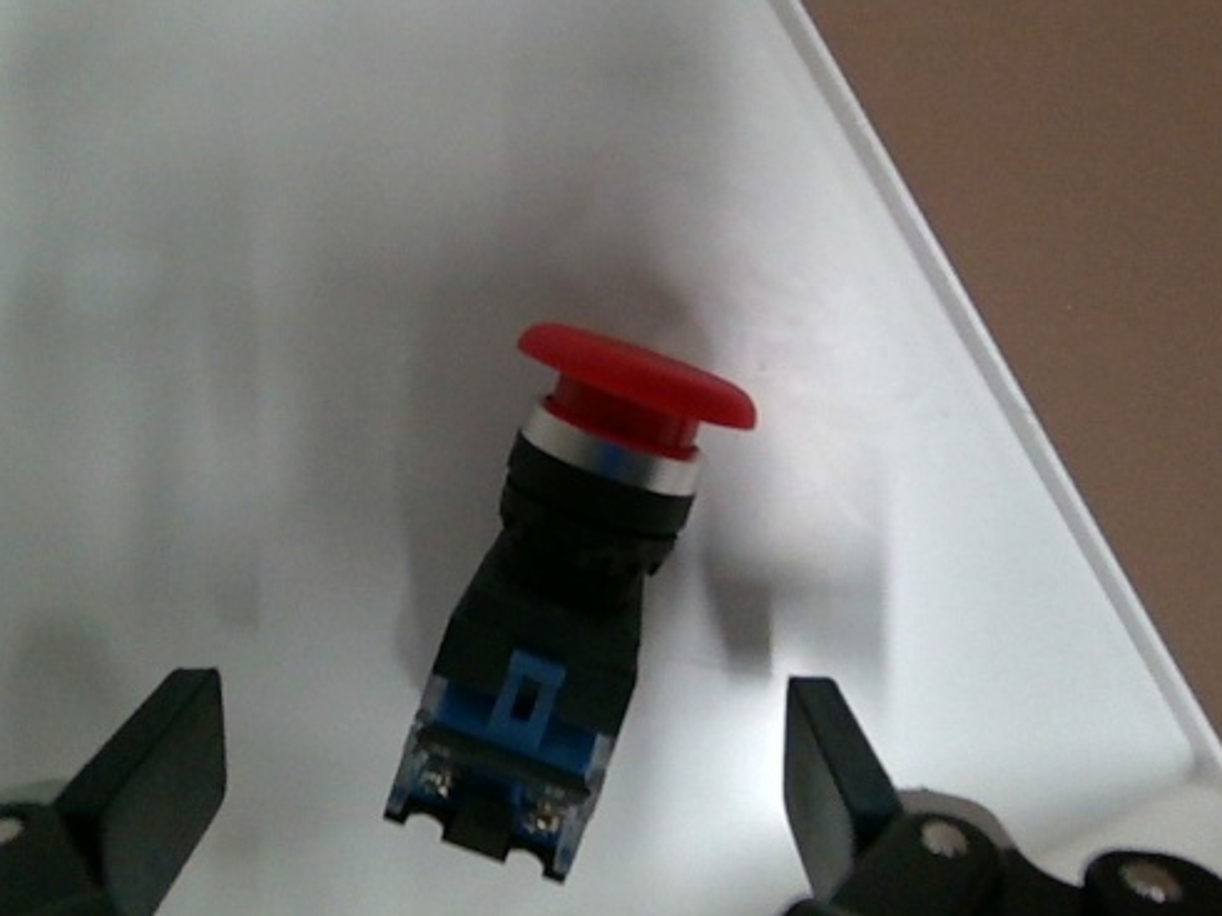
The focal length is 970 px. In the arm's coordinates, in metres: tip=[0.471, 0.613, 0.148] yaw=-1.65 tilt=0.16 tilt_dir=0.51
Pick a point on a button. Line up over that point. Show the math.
Button: at (586, 581)
Going straight down, the gripper lands at: (512, 700)
Gap right in the image ≈ 0.015 m
Gap up in the image ≈ 0.025 m
Image right, in the arm's axes = (cos(yaw), sin(yaw)) = (cos(-1.65), sin(-1.65)) = (-0.079, -0.997)
Image up, in the arm's axes = (-sin(yaw), cos(yaw)) = (0.997, -0.079)
Move = gap right × image right + gap up × image up = 0.015 × (-0.079, -0.997) + 0.025 × (0.997, -0.079) = (0.024, -0.017) m
Goal = tip + move = (0.471, 0.613) + (0.024, -0.017) = (0.495, 0.596) m
Length of the move = √(0.024² + (-0.017)²) = 0.029 m
Lined up already (within 0.02 m)? 0.029 ≥ 0.02, so no
